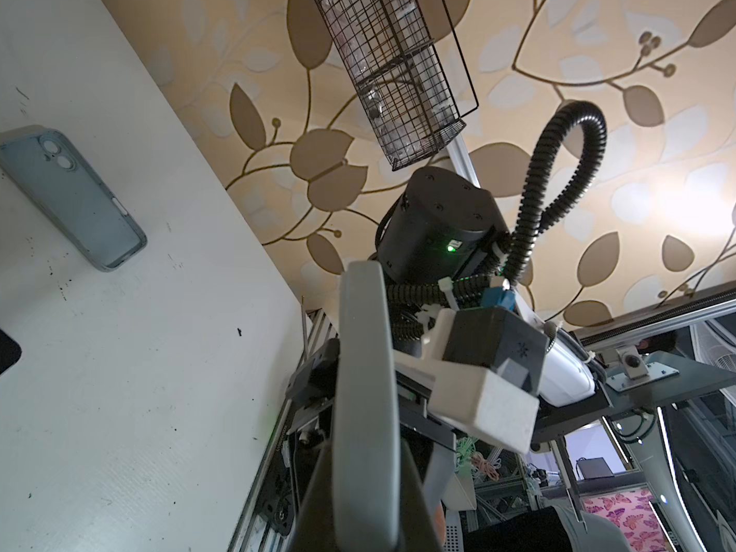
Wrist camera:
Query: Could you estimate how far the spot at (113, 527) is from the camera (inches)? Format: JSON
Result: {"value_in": 12.8}
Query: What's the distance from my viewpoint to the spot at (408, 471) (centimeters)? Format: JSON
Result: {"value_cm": 8.2}
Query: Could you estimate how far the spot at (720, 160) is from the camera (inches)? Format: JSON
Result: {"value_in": 22.8}
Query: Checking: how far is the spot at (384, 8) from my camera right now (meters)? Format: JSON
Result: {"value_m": 0.499}
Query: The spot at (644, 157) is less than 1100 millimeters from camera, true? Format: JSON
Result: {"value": true}
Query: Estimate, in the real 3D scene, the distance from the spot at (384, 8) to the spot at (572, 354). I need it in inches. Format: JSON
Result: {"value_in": 20.1}
